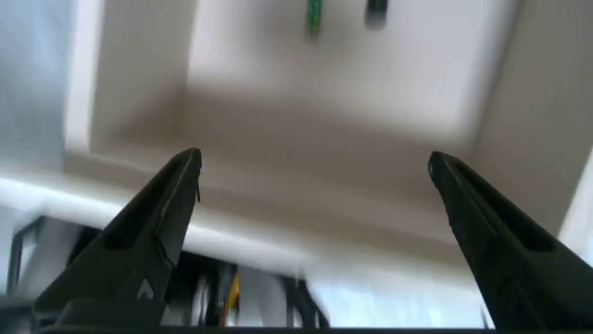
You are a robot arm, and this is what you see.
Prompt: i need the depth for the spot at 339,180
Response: Measured from the camera, the spot at 339,180 is 34.5 centimeters away.

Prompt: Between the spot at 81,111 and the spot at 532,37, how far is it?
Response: In the real scene, the spot at 532,37 and the spot at 81,111 are separated by 36.8 centimeters, point to point.

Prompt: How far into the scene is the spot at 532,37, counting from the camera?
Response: The distance between the camera and the spot at 532,37 comes out to 26.5 centimeters.

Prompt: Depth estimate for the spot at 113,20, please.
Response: The distance from the camera to the spot at 113,20 is 20.1 centimeters.

